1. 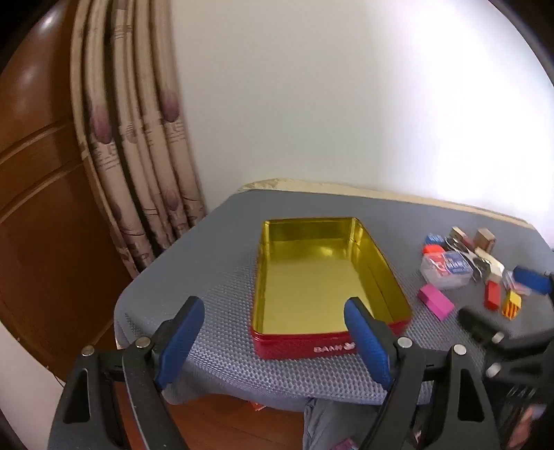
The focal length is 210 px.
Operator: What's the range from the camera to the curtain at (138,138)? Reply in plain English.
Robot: 22.7 inches or so.
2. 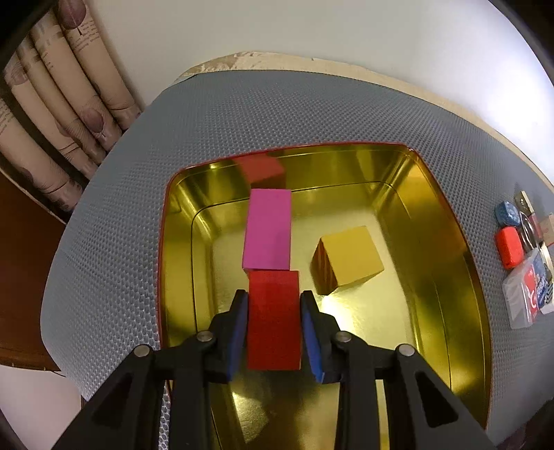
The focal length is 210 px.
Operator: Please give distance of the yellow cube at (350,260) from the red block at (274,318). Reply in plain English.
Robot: Estimated: 2.1 inches.
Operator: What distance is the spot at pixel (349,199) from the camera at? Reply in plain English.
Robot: The depth is 6.5 inches.
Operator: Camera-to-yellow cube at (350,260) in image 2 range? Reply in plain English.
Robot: About 4.3 inches from the camera.
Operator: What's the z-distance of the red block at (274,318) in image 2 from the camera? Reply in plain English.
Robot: Approximately 4.5 inches.
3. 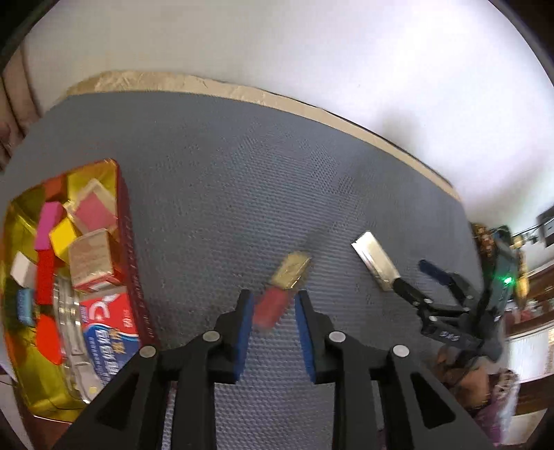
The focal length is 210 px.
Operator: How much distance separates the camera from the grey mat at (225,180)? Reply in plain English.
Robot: Around 10.1 inches.
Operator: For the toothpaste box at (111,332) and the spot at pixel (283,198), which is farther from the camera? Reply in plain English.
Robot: The spot at pixel (283,198) lies farther out.
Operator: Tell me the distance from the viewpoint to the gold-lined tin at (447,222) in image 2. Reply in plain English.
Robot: It's 4.1 inches away.
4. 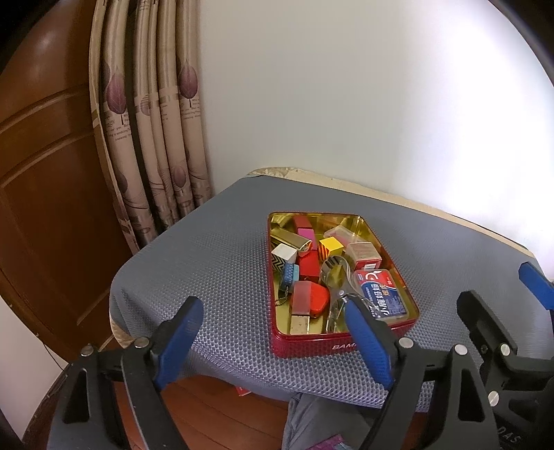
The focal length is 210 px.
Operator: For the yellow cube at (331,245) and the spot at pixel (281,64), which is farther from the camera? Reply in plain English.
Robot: the spot at pixel (281,64)
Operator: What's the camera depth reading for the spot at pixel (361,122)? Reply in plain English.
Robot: Maybe 20.5 inches.
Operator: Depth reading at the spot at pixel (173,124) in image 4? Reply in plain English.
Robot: 24.9 inches from the camera.
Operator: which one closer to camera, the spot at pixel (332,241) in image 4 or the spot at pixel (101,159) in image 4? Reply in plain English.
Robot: The spot at pixel (332,241) in image 4, it seems.
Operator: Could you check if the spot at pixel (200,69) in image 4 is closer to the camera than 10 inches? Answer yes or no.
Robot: no
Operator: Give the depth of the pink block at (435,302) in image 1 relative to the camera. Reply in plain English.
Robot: I'd say 10.1 inches.
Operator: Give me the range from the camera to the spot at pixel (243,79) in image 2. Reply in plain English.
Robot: Roughly 10.9 inches from the viewpoint.
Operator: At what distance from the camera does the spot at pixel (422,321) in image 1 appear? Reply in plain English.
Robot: The depth is 9.8 inches.
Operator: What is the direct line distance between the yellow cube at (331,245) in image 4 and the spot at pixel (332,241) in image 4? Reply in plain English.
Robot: ~0.5 inches
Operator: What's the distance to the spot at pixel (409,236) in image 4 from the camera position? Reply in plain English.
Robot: It's roughly 16.4 inches from the lens.
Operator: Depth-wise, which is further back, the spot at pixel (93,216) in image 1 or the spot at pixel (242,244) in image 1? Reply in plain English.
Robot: The spot at pixel (93,216) in image 1 is further.
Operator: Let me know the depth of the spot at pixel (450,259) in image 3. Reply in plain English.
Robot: Looks like 13.8 inches.
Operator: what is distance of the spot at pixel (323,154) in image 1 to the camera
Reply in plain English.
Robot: The depth is 25.3 inches.
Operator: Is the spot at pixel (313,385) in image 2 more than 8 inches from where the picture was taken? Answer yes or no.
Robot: no
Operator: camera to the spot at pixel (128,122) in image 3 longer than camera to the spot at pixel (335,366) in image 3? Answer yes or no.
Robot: yes
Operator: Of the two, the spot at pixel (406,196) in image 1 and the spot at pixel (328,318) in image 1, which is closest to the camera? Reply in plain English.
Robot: The spot at pixel (328,318) in image 1 is nearer the lens.
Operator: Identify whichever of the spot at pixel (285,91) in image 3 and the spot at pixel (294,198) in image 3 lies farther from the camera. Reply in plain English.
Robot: The spot at pixel (285,91) in image 3.
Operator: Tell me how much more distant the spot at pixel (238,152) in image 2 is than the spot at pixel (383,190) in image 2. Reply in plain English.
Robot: 1.6 inches farther.
